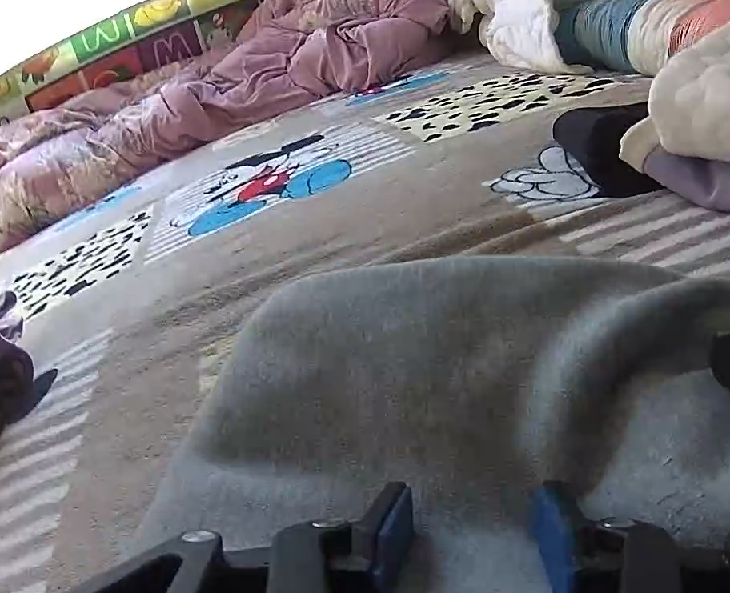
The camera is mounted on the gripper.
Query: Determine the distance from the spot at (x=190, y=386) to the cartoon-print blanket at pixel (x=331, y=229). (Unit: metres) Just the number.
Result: 0.183
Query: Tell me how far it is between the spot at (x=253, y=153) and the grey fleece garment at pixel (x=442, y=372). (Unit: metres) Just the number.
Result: 0.805
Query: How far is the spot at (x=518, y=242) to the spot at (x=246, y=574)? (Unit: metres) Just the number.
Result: 0.292
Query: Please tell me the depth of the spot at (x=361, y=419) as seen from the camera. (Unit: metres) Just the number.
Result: 0.164
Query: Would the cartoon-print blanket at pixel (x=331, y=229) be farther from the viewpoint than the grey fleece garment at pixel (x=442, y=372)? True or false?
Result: true
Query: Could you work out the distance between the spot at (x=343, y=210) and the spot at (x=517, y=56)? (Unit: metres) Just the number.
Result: 0.575
